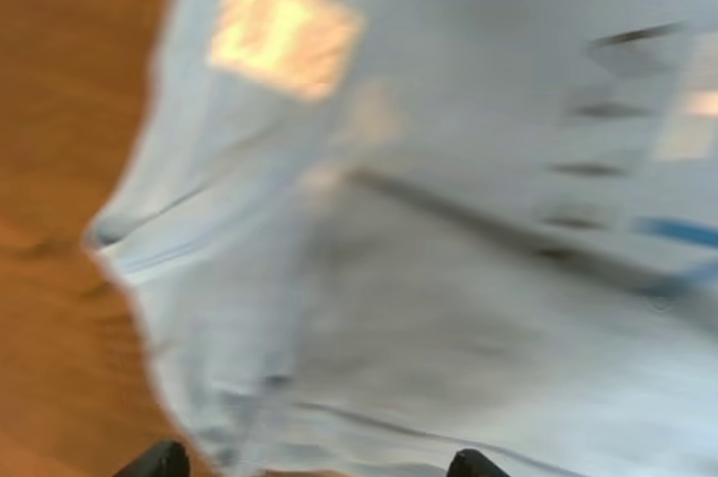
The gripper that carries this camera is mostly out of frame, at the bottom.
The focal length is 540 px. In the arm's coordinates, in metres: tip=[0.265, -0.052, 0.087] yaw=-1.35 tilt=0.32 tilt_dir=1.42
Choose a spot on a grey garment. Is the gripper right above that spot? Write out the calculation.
Grey garment: pixel (394, 317)
Going straight down, the gripper lands at: (401, 289)
Gap right in the image ≈ -0.001 m
Gap up in the image ≈ -0.011 m
Image right, in the arm's axes = (cos(yaw), sin(yaw)) = (cos(-1.35), sin(-1.35)) = (0.219, -0.976)
Image up, in the arm's axes = (-sin(yaw), cos(yaw)) = (0.976, 0.219)
Move = gap right × image right + gap up × image up = -0.001 × (0.219, -0.976) + (-0.011) × (0.976, 0.219) = (-0.011, -0.001) m
Goal = tip + move = (0.265, -0.052) + (-0.011, -0.001) = (0.254, -0.053) m
Length of the move = √((-0.011)² + (-0.001)²) = 0.011 m
Lined up (within 0.02 m)? 0.011 < 0.02, so yes
